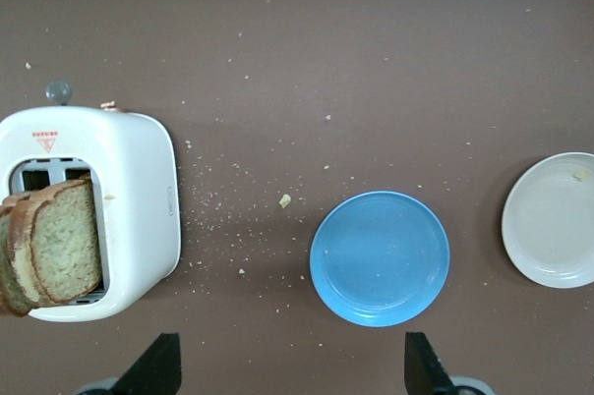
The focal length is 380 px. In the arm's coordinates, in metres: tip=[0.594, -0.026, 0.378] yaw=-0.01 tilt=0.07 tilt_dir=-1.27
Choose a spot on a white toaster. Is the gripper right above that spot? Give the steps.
White toaster: at (53, 143)
Where the gripper would land: (305, 200)
Gap right in the picture ≈ -0.240 m
Gap up in the picture ≈ 0.087 m
Picture right, in the arm's axes = (cos(yaw), sin(yaw)) = (cos(-0.01), sin(-0.01)) = (1.000, -0.010)
Picture up, in the arm's axes = (-sin(yaw), cos(yaw)) = (0.010, 1.000)
Move = gap right * picture right + gap up * picture up = -0.240 * (1.000, -0.010) + 0.087 * (0.010, 1.000) = (-0.239, 0.089) m
Goal = tip + move = (0.594, -0.026) + (-0.239, 0.089) = (0.355, 0.063) m
Distance to move = sqrt((-0.239)^2 + 0.089^2) = 0.255 m
Lined up (within 0.02 m)? 0.255 >= 0.02, so no
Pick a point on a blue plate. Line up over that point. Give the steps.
Blue plate: at (381, 251)
Where the gripper would land: (305, 200)
Gap right in the picture ≈ 0.108 m
Gap up in the picture ≈ -0.076 m
Picture right, in the arm's axes = (cos(yaw), sin(yaw)) = (cos(-0.01), sin(-0.01)) = (1.000, -0.010)
Picture up, in the arm's axes = (-sin(yaw), cos(yaw)) = (0.010, 1.000)
Move = gap right * picture right + gap up * picture up = 0.108 * (1.000, -0.010) + (-0.076) * (0.010, 1.000) = (0.107, -0.077) m
Goal = tip + move = (0.594, -0.026) + (0.107, -0.077) = (0.701, -0.103) m
Distance to move = sqrt(0.107^2 + (-0.077)^2) = 0.132 m
Already lined up (within 0.02 m)? 0.132 >= 0.02, so no
